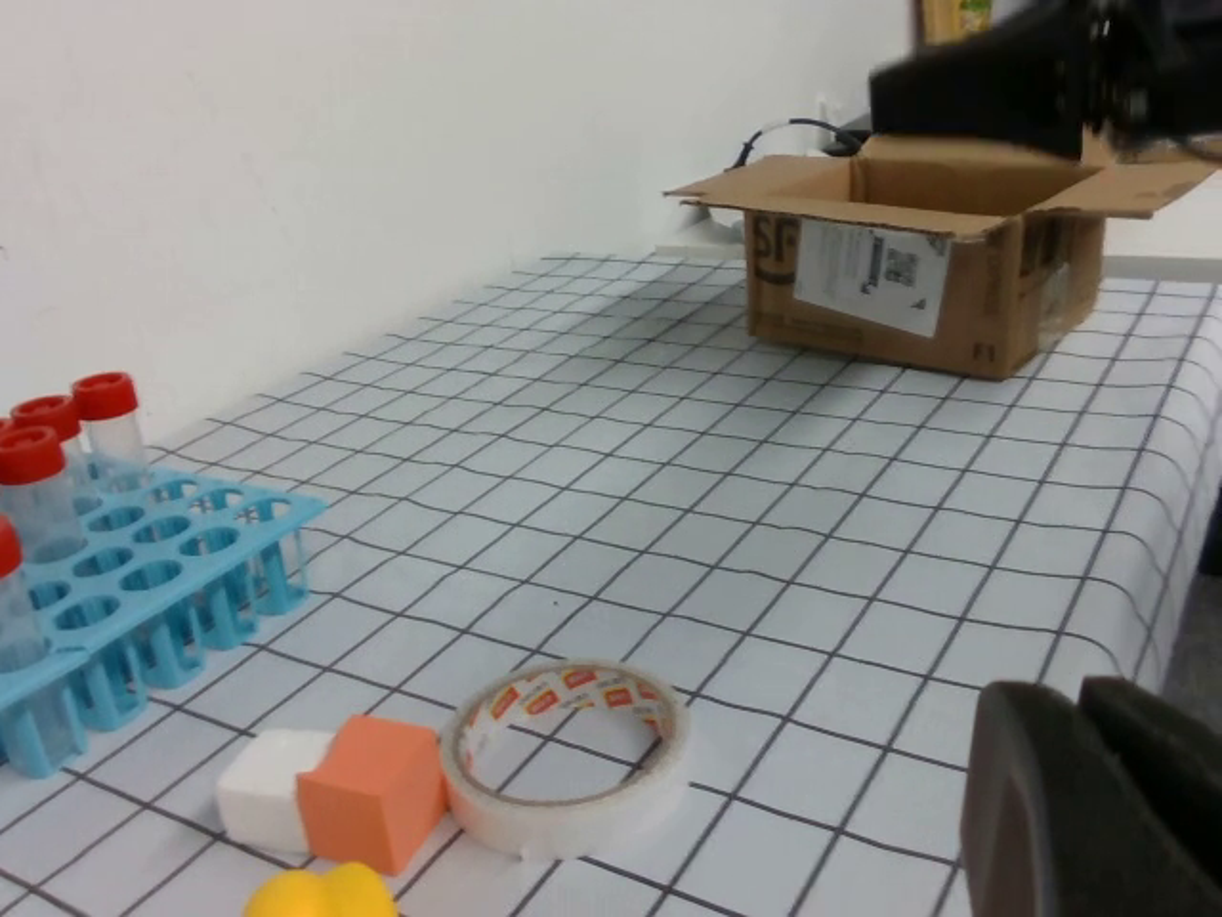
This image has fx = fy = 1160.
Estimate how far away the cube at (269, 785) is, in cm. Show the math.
Actual span: about 3.9 cm
Endpoints: (257, 844), (282, 731)
Span in the image = sqrt((282 - 257)^2 + (844 - 731)^2) = 116 px
Depth = focal length * actual span / span in the image = 1160 * 3.9 / 116 = 39.0 cm
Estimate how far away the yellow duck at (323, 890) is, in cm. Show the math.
Actual span: about 3.7 cm
Endpoints: (258, 890), (386, 890)
Span in the image = 386 - 258 = 128 px
Depth = focal length * actual span / span in the image = 1160 * 3.7 / 128 = 33.5 cm
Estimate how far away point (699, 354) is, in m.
0.858
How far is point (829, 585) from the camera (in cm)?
53.7
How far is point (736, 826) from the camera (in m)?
0.395
